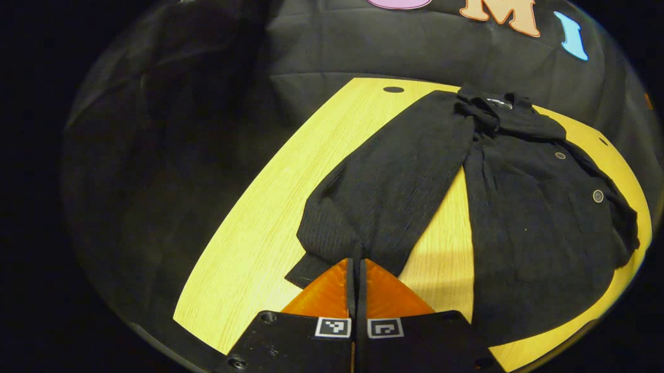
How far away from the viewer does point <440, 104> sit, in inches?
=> 12.4
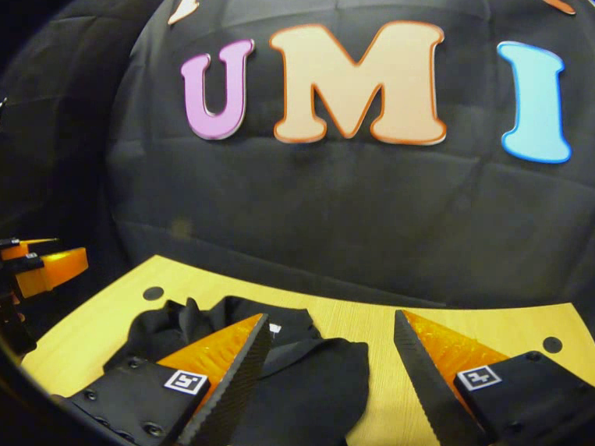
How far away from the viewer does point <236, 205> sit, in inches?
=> 26.6
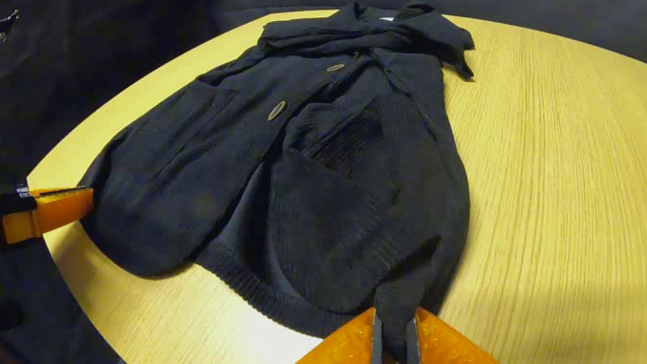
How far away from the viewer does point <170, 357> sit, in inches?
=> 5.7
